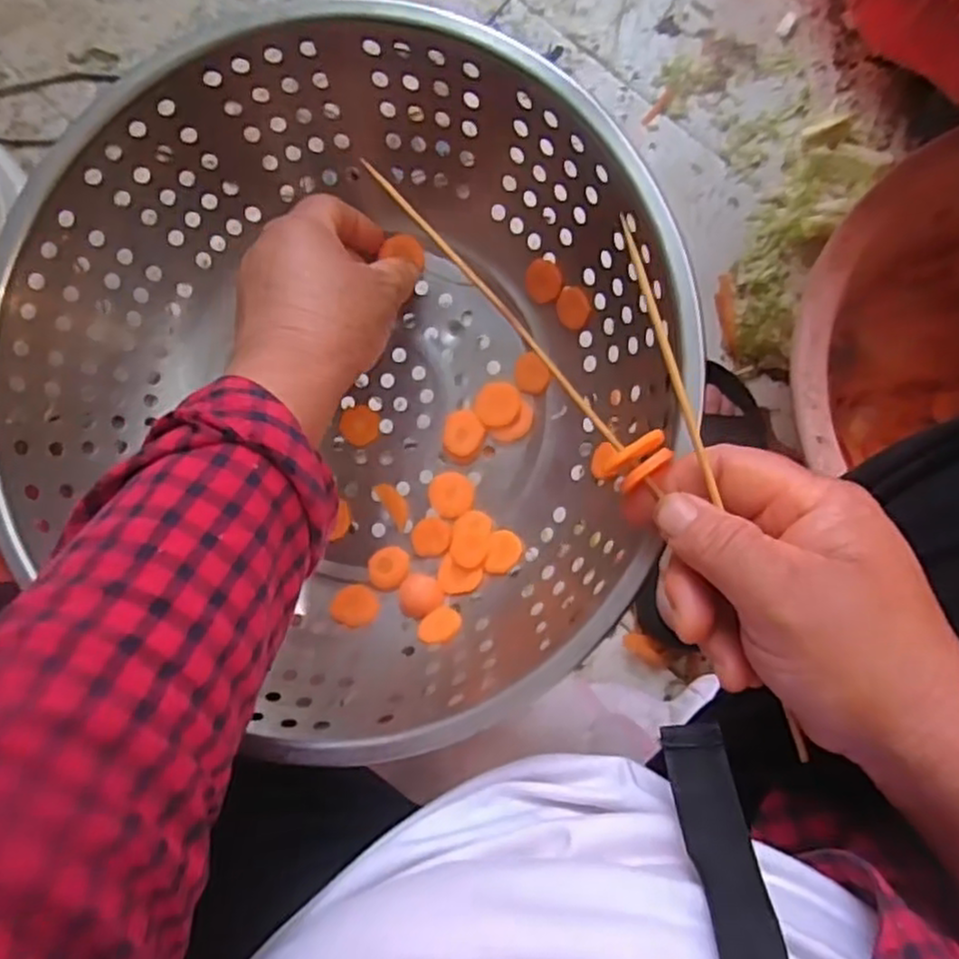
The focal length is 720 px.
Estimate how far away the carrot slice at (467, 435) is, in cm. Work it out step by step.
Edges: (464, 408), (464, 461)
Physical span: about 3.0 cm
Span in the image = 461 - 408 = 53 px
Distance from the camera = focal length * physical span / span in the image = 720 * 3.0 / 53 = 40.8 cm
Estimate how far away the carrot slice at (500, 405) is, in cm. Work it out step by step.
Edges: (473, 405), (522, 405)
Physical span: about 2.8 cm
Span in the image = 522 - 473 = 49 px
Distance from the camera = focal length * physical span / span in the image = 720 * 2.8 / 49 = 41.1 cm
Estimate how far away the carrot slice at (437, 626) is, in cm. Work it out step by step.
Edges: (418, 624), (461, 624)
Physical span: about 2.3 cm
Span in the image = 461 - 418 = 43 px
Distance from the camera = focal length * physical span / span in the image = 720 * 2.3 / 43 = 38.5 cm
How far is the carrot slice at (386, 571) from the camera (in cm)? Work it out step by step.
Edges: (389, 545), (389, 591)
Physical span: about 2.6 cm
Span in the image = 591 - 545 = 46 px
Distance from the camera = focal length * physical span / span in the image = 720 * 2.6 / 46 = 40.7 cm
